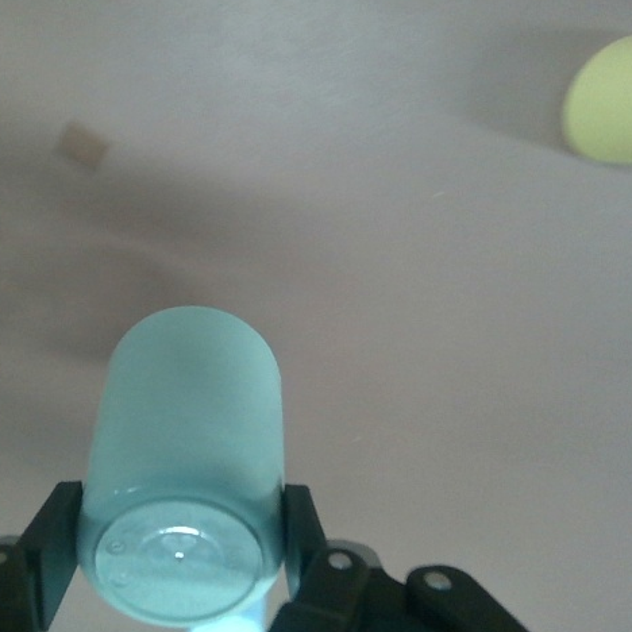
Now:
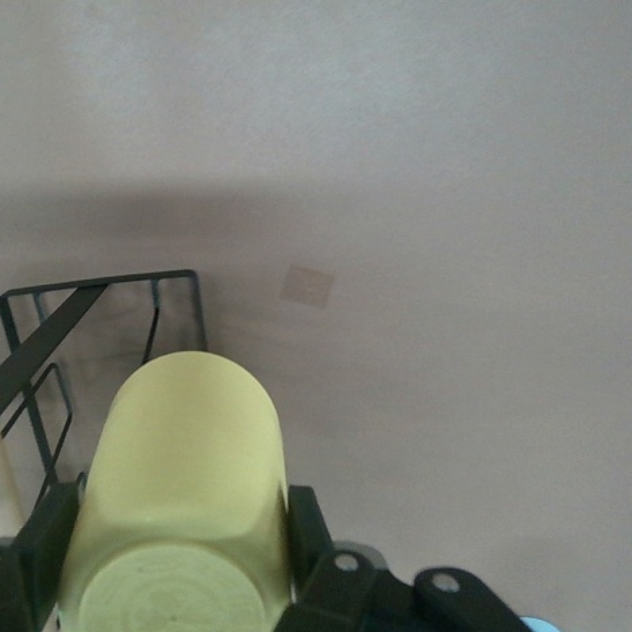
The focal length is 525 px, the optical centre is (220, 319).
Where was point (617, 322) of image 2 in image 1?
[358, 263]
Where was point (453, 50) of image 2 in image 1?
out of view
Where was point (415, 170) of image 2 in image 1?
[203, 58]
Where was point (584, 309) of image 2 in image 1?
[332, 243]
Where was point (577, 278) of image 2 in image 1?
[331, 211]
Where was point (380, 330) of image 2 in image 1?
[146, 212]
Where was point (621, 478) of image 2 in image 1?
[338, 414]
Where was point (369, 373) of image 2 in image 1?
[129, 254]
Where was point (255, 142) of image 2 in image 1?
out of view
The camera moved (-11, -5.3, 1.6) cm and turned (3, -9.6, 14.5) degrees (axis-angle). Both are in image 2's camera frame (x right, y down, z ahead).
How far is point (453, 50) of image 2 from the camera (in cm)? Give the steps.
Match in image 1: out of view, so can't triangulate
Depth by eye ~ 28.6 cm
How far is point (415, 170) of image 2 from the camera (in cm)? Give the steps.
Match in image 1: (203, 58)
Lens distortion: small
Without the rotation = (203, 58) rotated by (-3, 9.6, -14.5) degrees = (230, 93)
Shift in x = 230 - 415 = -185 px
Pixels from centre = 230 - 220 = 10 px
Depth = (focal length * move right - pixels from centre * move ahead) / shift = (525 * (-11) - 10 * 1.6) / (-185) = (-5775 - 16) / (-185) = -5791 / (-185) = 31.3 cm
